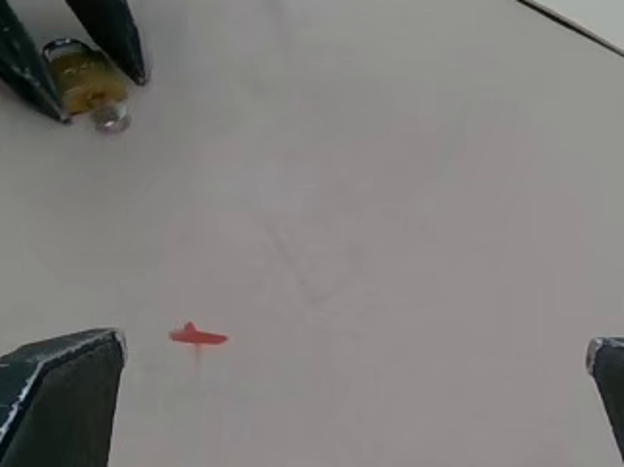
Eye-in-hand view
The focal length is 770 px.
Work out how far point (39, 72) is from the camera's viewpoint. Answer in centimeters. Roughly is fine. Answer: approx. 28 cm
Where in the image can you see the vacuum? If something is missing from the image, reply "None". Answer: None
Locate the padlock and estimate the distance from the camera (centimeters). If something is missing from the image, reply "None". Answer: (82, 74), 29 cm
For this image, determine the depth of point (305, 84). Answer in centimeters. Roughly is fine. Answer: approx. 29 cm
